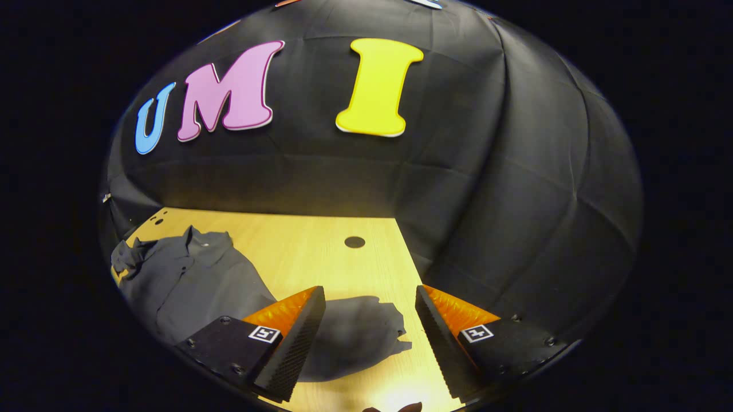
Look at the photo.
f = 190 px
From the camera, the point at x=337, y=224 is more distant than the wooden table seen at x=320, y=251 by 0.12m.
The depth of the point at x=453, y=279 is 0.48m.
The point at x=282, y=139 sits 0.38m from the camera.
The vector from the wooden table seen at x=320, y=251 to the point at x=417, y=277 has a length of 0.22m.
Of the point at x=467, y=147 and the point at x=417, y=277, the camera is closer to the point at x=417, y=277.
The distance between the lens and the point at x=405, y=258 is 0.40m.
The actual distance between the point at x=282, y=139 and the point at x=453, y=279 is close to 0.65m.
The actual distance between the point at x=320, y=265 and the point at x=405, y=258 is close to 0.19m.
